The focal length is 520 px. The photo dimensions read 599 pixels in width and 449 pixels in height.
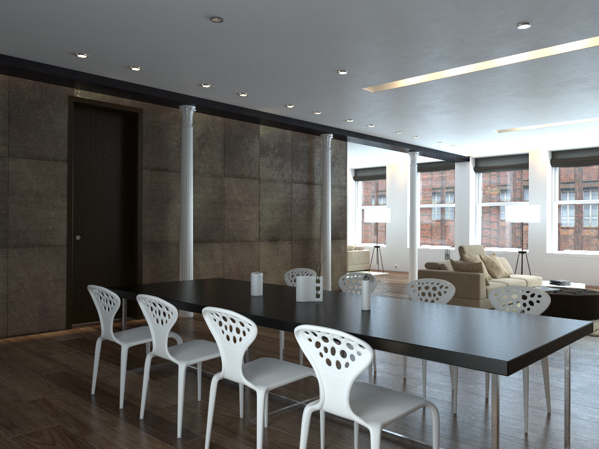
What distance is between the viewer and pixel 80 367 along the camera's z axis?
4.57 metres

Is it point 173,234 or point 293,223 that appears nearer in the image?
point 173,234

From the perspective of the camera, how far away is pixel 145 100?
6.79 meters

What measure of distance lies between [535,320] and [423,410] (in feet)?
3.53

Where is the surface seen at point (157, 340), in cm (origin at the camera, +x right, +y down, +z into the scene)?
(-89, 73, 324)

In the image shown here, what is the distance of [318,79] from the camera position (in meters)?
6.17

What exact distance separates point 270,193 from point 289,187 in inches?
17.9

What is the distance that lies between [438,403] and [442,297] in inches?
31.5

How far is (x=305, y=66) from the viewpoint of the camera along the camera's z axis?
18.6ft

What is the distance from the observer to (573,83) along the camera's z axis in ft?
20.5

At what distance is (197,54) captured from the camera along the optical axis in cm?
526

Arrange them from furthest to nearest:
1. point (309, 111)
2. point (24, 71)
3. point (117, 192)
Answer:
point (309, 111) → point (117, 192) → point (24, 71)

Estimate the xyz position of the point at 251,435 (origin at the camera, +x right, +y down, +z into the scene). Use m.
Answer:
(-0.29, 1.26, 3.11)

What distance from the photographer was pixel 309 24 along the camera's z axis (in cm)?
447

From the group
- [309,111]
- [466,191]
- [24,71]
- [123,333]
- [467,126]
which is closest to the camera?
[123,333]

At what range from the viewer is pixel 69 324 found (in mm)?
6216

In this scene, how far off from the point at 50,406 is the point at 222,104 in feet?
15.8

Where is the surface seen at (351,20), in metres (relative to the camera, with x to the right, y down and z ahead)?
(0.44, -1.72, 4.37)

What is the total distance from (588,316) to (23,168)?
23.8 ft

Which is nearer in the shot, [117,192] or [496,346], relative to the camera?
[496,346]

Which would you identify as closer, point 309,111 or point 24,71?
point 24,71

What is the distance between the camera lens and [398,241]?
47.2 feet

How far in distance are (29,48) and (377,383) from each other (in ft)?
15.0
